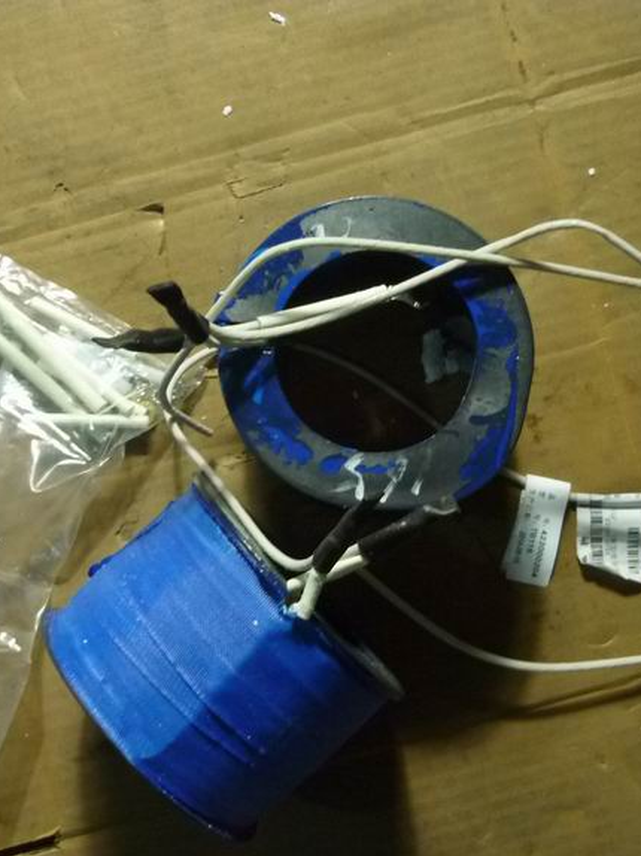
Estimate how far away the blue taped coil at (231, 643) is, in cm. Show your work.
Endpoints: (104, 558), (317, 770)
Physical size ≈ 10.0 cm
Size in the image = √((317 − 104)² + (770 − 558)²) = 301 px
Focal length ≈ 1140 px
Depth = focal length × physical size / size in the image = 1140 × 10.0 / 301 = 37.9 cm
